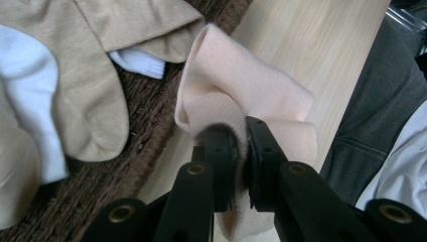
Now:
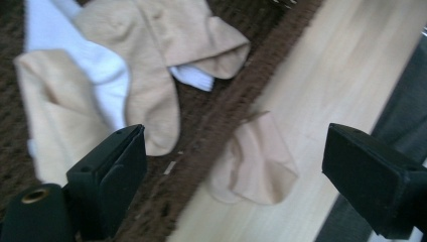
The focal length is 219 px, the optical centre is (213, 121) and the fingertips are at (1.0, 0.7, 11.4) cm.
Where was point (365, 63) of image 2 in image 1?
[335, 36]
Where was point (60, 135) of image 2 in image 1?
out of view
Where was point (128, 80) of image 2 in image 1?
[55, 71]
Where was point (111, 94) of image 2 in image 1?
[33, 90]
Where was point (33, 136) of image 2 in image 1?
out of view
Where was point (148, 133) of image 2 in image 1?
[90, 135]
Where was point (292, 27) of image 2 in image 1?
out of view
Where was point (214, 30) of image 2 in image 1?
[158, 4]
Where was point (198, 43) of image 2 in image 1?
[141, 21]
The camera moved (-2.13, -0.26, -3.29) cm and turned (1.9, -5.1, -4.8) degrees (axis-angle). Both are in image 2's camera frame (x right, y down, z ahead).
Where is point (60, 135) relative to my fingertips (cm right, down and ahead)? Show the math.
Same point in image 1: out of view, so can't triangulate
Estimated depth: about 16.8 cm
Right of the camera = (x - centre x) * depth / focal length = (60 - 213) * 16.8 / 219 = -11.7 cm
Down from the camera = (y - centre y) * depth / focal length = (135 - 121) * 16.8 / 219 = 1.1 cm
From the fingertips = (right, down, depth) - fingertips = (-11.7, 1.1, 16.8) - (1.0, 0.7, 11.4) = (-12.7, 0.4, 5.4) cm
Would closing now pinch that exact spot? no
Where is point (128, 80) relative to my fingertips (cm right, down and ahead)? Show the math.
Same point in image 1: (55, 71)
Lens distortion: small
Corrected for the turn = (55, 71) rotated by (-1.9, 5.1, 4.8) degrees = (88, 70)
Shift in x = 88 - 128 = -40 px
Pixels from centre = 88 - 213 = -125 px
Depth = (focal length * move right - pixels from centre * move ahead) / shift = (219 * (-2.13) - (-125) * (-3.29)) / (-40) = (-466.47 - 411.25) / (-40) = -877.72 / (-40) = 21.9 cm
Right of the camera = (x - centre x) * depth / focal length = (128 - 213) * 21.9 / 219 = -8.5 cm
Down from the camera = (y - centre y) * depth / focal length = (80 - 121) * 21.9 / 219 = -4.1 cm
From the fingertips = (right, down, depth) - fingertips = (-8.5, -4.1, 21.9) - (1.0, 0.7, 11.4) = (-9.5, -4.8, 10.5) cm
Would closing now pinch that exact spot? no
